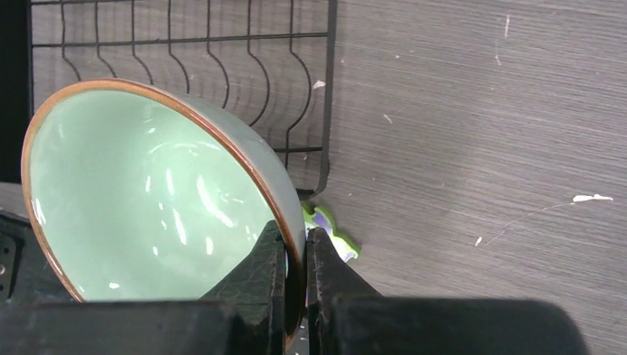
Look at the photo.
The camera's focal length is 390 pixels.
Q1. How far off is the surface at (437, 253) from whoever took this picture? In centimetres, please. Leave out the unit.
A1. 32.4

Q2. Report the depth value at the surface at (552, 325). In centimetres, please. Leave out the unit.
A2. 3.3

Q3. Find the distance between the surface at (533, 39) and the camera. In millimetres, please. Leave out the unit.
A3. 304

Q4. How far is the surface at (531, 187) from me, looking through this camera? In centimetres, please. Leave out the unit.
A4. 31.0

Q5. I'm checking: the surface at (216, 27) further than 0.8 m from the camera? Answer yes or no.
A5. No

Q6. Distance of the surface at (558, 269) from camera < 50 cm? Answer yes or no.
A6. Yes

